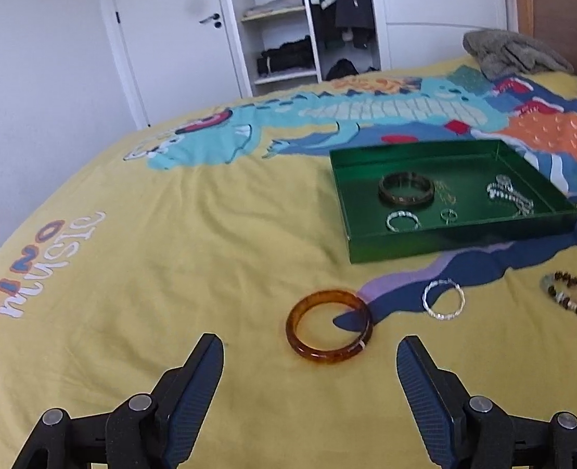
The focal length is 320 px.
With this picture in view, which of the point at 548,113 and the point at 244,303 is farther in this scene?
the point at 548,113

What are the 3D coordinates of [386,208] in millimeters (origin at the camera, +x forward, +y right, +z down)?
(385, 121, -33)

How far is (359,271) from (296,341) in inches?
3.92

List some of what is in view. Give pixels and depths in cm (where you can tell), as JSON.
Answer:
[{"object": "thin silver bracelet", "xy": [443, 298]}, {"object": "dark bangle", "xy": [406, 189]}, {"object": "amber bangle", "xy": [329, 325]}, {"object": "silver chain", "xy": [509, 194]}, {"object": "yellow bedspread", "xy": [147, 264], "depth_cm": 39.0}, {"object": "green tray", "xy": [453, 243], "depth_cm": 30.1}]

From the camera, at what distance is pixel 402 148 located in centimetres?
46.5

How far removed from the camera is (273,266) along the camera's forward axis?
13.57 inches

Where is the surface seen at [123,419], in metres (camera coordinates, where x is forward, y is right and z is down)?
(0.063, -0.043, 0.045)

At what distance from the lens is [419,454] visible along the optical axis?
0.546ft

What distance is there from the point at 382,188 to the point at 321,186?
9.2 centimetres

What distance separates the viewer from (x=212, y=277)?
34.7cm

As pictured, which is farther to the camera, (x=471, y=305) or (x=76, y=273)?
(x=76, y=273)

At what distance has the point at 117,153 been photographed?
3.134 feet

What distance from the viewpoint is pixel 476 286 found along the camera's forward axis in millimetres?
261

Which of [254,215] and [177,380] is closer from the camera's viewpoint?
[177,380]

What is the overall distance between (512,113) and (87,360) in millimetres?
893

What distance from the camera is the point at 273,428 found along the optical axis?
0.205 meters

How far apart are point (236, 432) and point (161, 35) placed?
2.518 m

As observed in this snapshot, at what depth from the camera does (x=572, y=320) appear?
0.655 feet
